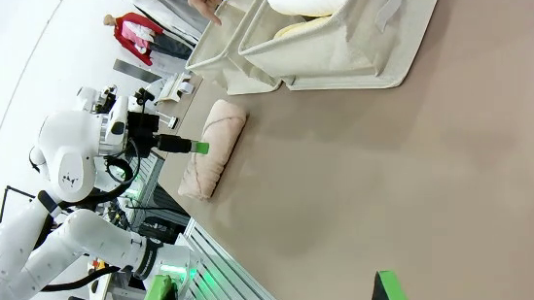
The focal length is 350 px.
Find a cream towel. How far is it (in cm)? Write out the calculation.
Position in the image: (225, 121)
Endpoints: (191, 196), (234, 103)
Apparent size = sqrt((234 - 191)^2 + (196 - 103)^2) = 102 px
True size ≈ 21.2 cm
Depth = focal length * true size / apparent size = 350 * 21.2 / 102 = 72.7 cm
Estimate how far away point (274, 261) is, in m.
0.487
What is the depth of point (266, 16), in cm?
54.4
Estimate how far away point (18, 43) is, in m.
3.148
